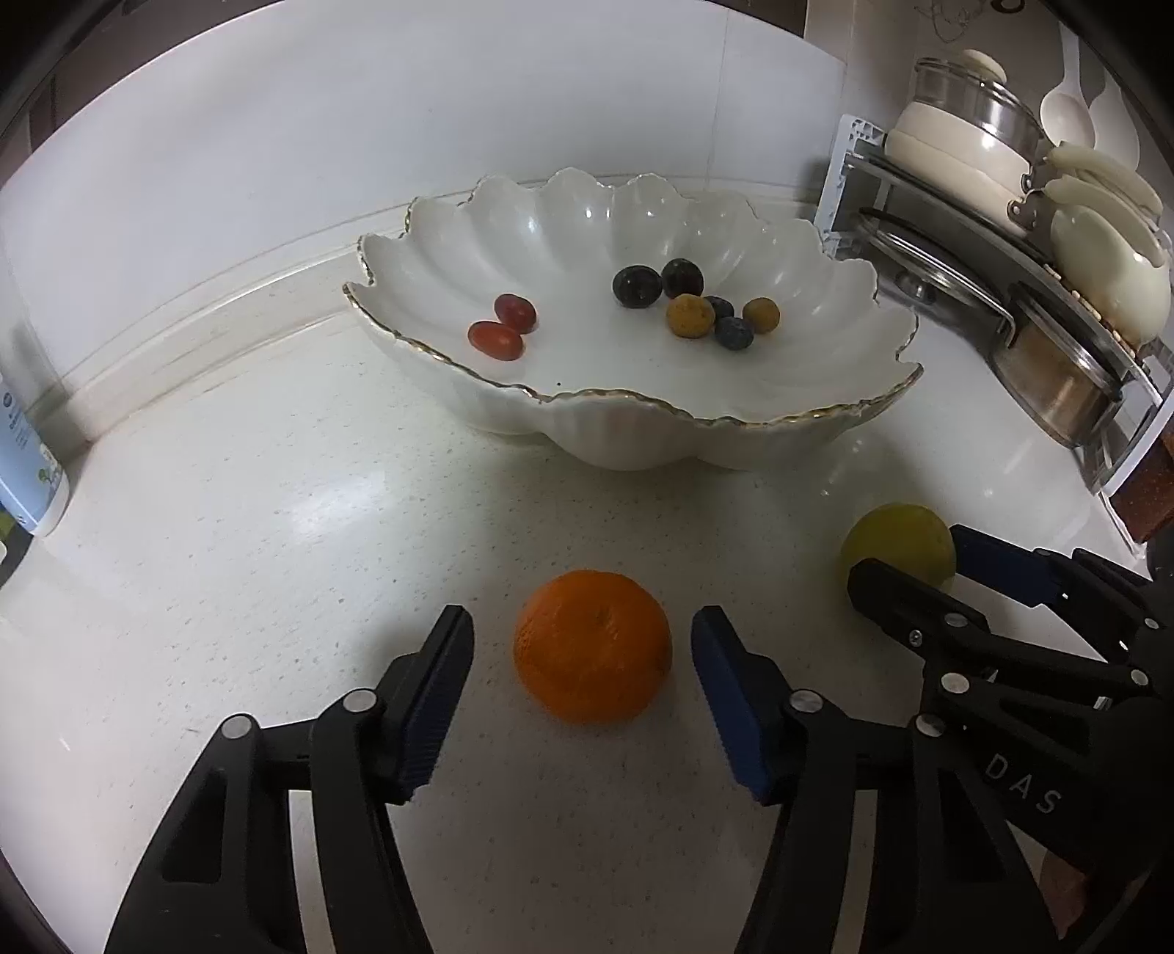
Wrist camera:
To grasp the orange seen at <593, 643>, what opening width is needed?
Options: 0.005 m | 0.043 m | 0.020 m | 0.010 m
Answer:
0.043 m
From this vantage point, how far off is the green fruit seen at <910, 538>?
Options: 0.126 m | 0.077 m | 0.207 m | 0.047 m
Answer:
0.126 m
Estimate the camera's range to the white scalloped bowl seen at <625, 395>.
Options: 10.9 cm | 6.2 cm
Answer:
10.9 cm
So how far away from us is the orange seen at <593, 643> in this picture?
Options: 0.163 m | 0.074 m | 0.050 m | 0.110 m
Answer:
0.110 m
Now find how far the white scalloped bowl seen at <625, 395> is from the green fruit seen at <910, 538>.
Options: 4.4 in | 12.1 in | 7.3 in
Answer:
4.4 in
